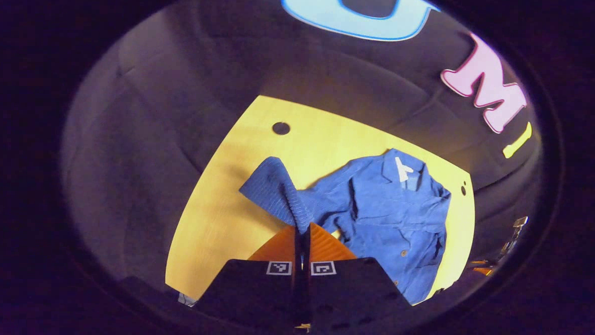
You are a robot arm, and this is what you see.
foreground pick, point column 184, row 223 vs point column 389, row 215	Point column 184, row 223.
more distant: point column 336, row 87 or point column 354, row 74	Point column 336, row 87.
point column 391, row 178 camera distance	17.0 inches.
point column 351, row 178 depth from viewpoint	16.0 inches.
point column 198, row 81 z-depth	14.6 inches.
